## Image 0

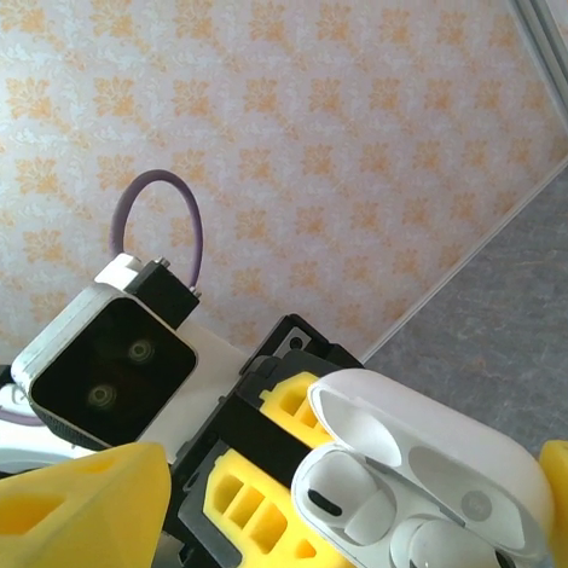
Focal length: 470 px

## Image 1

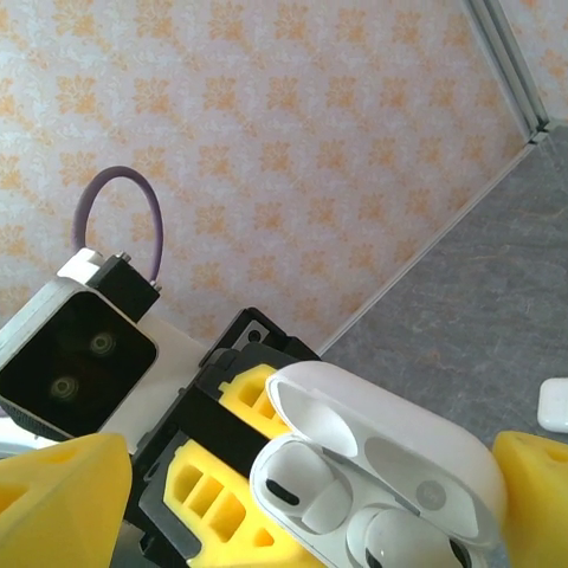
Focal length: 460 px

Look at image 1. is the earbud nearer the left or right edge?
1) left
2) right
2)
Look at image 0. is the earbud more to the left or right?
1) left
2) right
2)
